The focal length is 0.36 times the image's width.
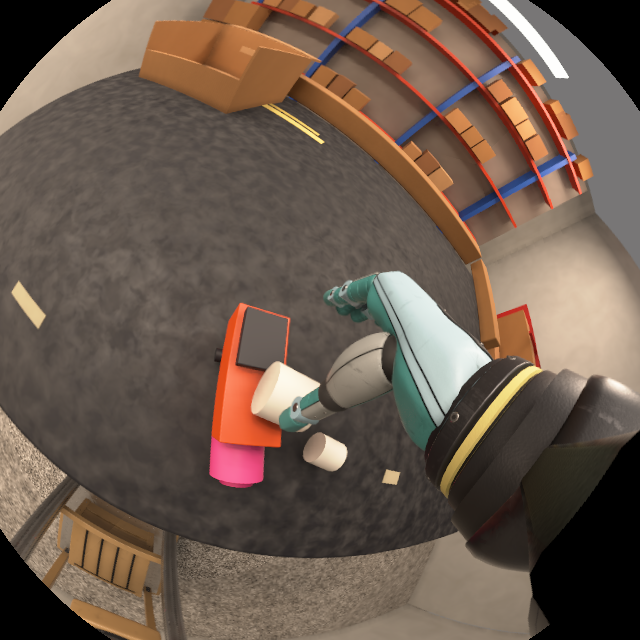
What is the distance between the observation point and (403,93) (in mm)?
1452

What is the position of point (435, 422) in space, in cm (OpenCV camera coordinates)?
(3.8, 3.3, 6.3)

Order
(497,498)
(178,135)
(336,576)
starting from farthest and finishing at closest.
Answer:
(336,576) → (178,135) → (497,498)

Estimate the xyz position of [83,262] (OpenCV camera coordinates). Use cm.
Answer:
(-46.5, -11.3, 27.0)

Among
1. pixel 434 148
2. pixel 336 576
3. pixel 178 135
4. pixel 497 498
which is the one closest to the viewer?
pixel 497 498

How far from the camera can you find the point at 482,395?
5.2cm

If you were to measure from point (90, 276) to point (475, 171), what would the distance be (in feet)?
10.47

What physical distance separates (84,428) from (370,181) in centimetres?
135.7

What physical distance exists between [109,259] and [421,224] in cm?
142.9

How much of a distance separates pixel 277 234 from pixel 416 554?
9.911 feet

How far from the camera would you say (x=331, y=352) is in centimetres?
54.8

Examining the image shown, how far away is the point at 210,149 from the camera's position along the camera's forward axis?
0.52m

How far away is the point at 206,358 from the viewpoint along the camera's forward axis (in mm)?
384

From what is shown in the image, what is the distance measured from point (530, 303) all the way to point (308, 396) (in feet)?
12.26

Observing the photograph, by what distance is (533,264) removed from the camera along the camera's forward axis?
8.108 ft

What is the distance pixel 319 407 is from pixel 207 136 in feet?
2.78

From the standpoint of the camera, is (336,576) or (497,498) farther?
(336,576)

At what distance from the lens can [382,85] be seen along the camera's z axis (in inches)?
56.94

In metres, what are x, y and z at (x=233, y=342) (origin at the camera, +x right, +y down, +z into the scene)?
(-0.125, 0.033, 0.316)

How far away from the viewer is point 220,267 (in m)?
0.45

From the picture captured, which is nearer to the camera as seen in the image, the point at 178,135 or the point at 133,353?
the point at 133,353

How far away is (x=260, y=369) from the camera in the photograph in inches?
12.40

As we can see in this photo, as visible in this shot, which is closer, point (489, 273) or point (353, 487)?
point (353, 487)
